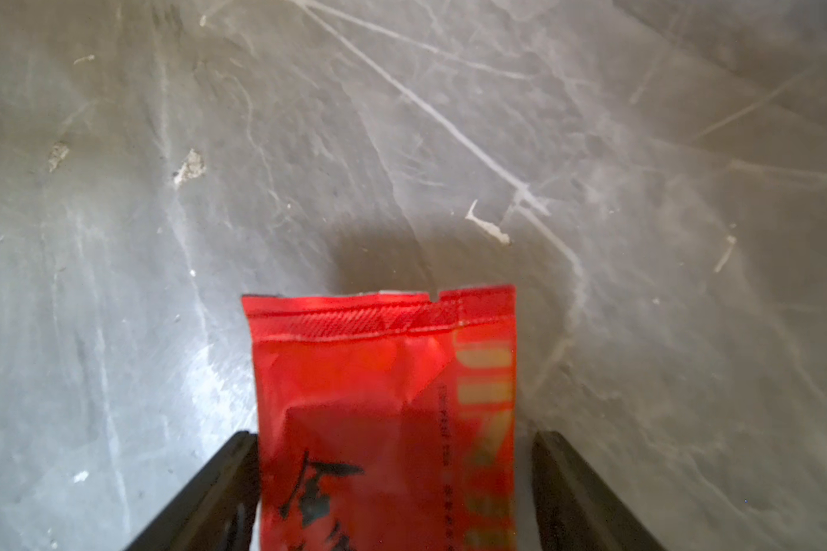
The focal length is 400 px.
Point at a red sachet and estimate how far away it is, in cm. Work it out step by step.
Pixel: (383, 373)
Edge pixels: (259, 440), (512, 431)
Apparent size = sqrt((512 - 259)**2 + (440 - 431)**2) = 253 px
Actual size ~ 5.2 cm
Depth = focal length * actual size / apparent size = 400 * 5.2 / 253 = 8.2 cm
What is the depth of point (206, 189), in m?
0.116
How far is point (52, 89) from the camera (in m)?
0.124
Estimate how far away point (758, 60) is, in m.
0.102
